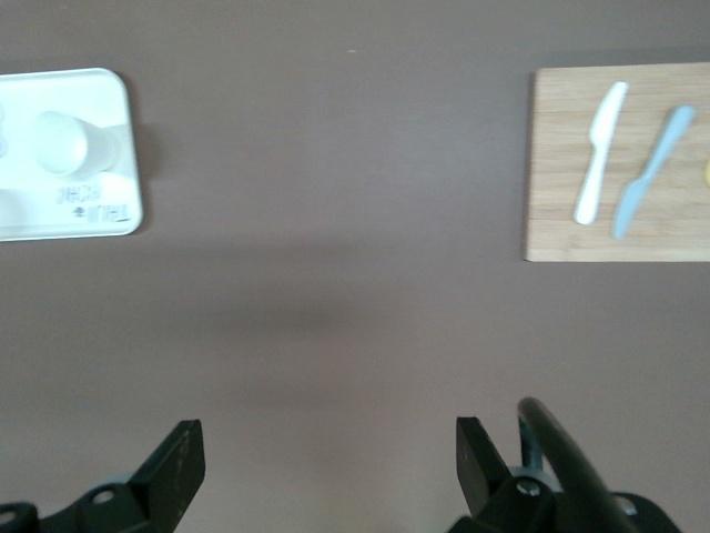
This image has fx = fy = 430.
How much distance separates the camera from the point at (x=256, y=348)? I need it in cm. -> 62.4 centimeters
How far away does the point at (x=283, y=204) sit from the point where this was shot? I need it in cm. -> 58.4 centimeters
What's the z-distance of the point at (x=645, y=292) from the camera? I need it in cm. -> 57.1 centimeters
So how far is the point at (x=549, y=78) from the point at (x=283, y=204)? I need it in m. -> 0.373 meters
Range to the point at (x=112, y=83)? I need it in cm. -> 56.8 centimeters
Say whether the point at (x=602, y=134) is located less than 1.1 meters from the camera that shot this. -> yes
